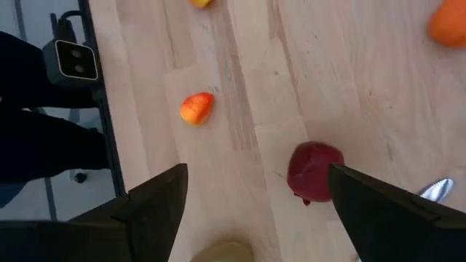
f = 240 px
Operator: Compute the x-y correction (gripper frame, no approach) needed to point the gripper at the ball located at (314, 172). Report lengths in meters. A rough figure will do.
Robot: Right 0.05 metres / down 0.03 metres.
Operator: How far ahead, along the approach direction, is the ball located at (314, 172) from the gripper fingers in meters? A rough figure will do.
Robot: 0.05 metres.
